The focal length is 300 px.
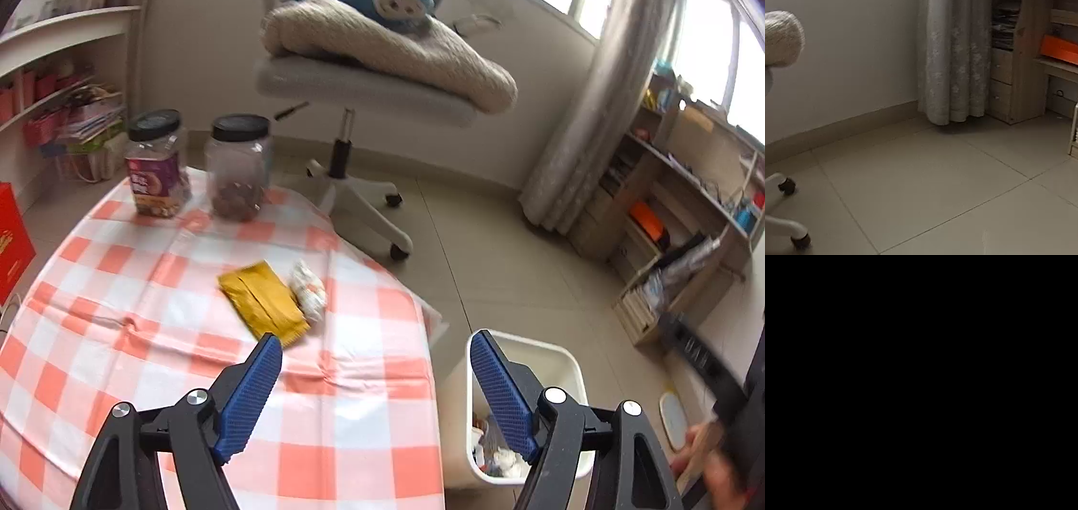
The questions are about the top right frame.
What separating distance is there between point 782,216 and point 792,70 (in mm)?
632

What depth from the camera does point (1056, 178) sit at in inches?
39.36

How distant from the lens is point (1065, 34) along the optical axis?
54.00 inches

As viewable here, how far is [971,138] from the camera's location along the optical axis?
4.356 feet

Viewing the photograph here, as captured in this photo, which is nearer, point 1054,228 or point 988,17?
point 1054,228

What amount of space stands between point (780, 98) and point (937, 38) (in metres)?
0.711

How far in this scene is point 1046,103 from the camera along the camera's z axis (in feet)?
5.340

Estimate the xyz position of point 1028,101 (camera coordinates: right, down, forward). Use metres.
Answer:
(0.542, -0.147, 1.470)

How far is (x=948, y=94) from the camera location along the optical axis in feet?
4.331

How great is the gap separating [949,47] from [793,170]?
2.688 ft

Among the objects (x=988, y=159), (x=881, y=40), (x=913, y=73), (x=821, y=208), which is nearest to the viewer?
(x=821, y=208)

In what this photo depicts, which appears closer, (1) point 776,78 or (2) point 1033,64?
(1) point 776,78

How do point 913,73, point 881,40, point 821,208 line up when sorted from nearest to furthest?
point 821,208 < point 881,40 < point 913,73

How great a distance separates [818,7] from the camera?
46.20 inches

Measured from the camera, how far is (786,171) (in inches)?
45.55

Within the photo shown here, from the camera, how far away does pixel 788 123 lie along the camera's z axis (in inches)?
49.54

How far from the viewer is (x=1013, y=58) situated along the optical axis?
1.322m

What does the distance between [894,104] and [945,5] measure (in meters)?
0.576

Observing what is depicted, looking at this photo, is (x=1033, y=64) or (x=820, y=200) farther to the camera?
(x=1033, y=64)

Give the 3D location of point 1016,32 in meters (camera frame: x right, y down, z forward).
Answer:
(0.417, -0.448, 1.281)

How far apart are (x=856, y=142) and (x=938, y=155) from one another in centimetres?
40.0

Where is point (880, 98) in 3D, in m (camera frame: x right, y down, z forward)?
(-0.204, -0.148, 1.470)

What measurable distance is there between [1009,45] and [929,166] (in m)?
0.679
